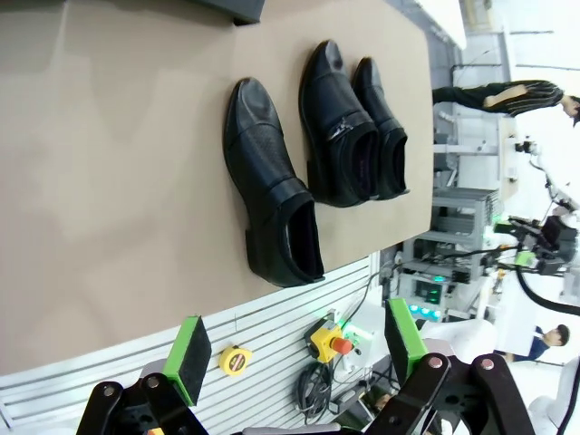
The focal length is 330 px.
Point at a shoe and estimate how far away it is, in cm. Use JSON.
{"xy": [283, 248], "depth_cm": 38.2}
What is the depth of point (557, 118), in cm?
243.3
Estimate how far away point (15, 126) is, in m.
0.22
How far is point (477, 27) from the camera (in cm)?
284.4
